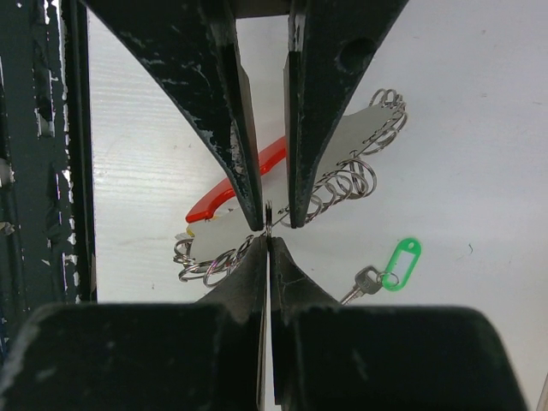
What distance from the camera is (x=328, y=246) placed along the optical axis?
0.883ft

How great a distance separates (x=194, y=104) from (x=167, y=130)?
168 mm

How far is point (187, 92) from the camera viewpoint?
7.5cm

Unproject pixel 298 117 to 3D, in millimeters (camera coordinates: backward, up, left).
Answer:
(-85, 23, -6)

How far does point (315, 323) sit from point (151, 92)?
0.23 meters

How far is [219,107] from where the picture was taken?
0.263 ft

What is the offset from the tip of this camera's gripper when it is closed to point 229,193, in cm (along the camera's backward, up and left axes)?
(-8.2, 2.6, 2.9)

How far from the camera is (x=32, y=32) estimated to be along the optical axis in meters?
0.21

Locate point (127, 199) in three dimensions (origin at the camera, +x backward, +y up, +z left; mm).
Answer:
(-245, 6, 108)

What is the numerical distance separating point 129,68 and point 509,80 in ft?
0.89

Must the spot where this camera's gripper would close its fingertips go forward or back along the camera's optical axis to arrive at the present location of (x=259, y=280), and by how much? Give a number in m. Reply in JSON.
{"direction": "back", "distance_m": 0.055}

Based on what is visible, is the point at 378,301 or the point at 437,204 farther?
the point at 378,301

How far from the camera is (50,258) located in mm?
251

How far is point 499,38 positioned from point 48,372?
303 mm

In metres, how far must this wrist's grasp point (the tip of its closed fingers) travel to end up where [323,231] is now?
0.12

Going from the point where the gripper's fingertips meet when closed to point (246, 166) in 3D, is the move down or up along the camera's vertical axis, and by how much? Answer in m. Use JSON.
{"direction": "up", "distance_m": 0.029}

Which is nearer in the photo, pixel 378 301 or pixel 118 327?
pixel 118 327

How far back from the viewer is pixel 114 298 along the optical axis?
26.7cm

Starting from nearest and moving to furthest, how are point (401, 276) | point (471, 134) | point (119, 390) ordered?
point (119, 390)
point (471, 134)
point (401, 276)

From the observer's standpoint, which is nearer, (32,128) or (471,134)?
(32,128)

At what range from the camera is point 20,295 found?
0.842 ft

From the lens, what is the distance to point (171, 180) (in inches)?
9.60

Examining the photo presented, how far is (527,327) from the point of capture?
0.31 metres

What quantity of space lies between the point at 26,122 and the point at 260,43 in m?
0.17

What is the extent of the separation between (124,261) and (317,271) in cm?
15.3

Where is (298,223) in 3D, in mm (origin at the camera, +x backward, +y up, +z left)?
(-127, -7, -9)

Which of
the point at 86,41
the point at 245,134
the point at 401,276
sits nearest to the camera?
the point at 245,134
